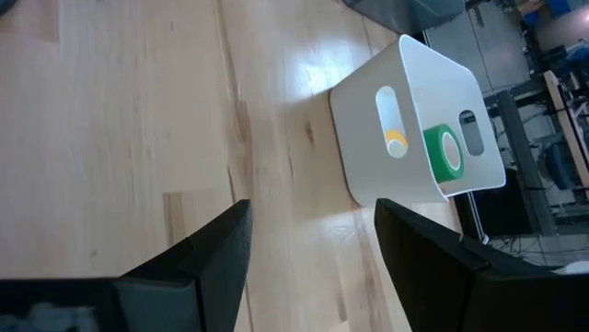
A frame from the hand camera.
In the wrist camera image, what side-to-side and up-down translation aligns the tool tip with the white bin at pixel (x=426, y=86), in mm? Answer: 150 mm right, 19 mm up
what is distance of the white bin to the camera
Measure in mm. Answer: approximately 358 mm
